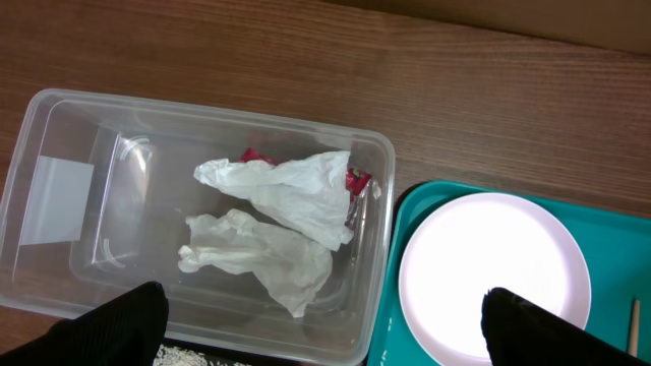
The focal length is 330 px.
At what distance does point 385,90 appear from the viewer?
0.373 meters

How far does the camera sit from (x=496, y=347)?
8.9 centimetres

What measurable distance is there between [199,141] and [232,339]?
21.1cm

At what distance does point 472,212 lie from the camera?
1.126 feet

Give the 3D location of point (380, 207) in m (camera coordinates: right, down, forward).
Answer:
(0.044, 0.019, 0.267)

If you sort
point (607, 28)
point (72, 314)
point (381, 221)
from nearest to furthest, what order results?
point (381, 221) → point (72, 314) → point (607, 28)

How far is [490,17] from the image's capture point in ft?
1.160

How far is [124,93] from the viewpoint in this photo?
0.391 m

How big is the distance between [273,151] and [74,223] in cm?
22.1

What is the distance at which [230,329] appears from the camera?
32.9 cm

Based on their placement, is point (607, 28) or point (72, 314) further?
point (607, 28)

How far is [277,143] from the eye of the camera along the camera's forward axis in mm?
325

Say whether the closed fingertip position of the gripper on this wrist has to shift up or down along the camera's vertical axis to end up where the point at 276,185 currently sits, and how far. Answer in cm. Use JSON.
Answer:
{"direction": "up", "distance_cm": 3.2}

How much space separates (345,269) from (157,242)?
21.3 centimetres

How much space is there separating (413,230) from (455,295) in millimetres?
79

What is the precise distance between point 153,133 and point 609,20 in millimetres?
487

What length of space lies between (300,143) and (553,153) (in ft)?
0.905

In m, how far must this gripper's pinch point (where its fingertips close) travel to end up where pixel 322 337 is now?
0.271

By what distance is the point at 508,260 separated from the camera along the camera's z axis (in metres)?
0.342

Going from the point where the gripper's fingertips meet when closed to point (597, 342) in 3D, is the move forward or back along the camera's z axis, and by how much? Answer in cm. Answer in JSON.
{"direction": "back", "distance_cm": 3.1}

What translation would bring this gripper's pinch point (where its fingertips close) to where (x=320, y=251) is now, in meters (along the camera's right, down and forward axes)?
(-0.005, 0.034, 0.236)

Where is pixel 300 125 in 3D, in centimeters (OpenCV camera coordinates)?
(-2.2, -5.0, 28.2)

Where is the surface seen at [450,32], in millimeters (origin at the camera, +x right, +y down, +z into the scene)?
(141, -173, 374)

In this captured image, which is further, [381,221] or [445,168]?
[445,168]

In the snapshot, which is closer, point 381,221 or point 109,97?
point 381,221

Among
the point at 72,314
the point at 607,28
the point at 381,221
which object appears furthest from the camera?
the point at 607,28

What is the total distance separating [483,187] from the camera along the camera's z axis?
0.358 m
